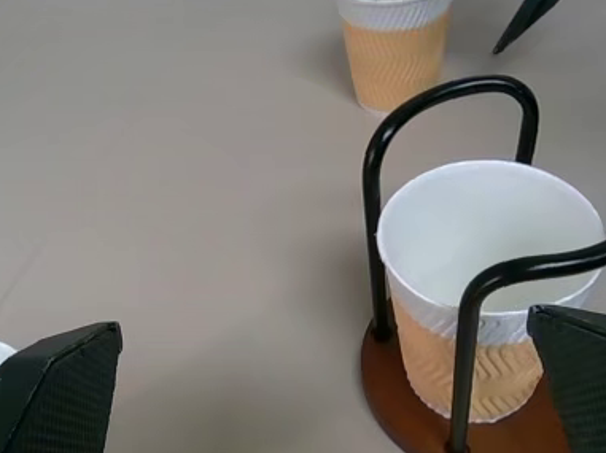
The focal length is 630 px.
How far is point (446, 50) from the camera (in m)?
0.418
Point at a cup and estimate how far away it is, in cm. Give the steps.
Location: (396, 37)
Endpoints: (343, 38), (449, 16)
Size in the image = sqrt((449 - 343)**2 + (38 - 16)**2) = 108 px
True size ~ 6.1 cm
Distance from the camera = focal length * true size / size in the image = 630 * 6.1 / 108 = 35.6 cm
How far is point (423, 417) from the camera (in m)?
0.258
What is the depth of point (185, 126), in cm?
42.1
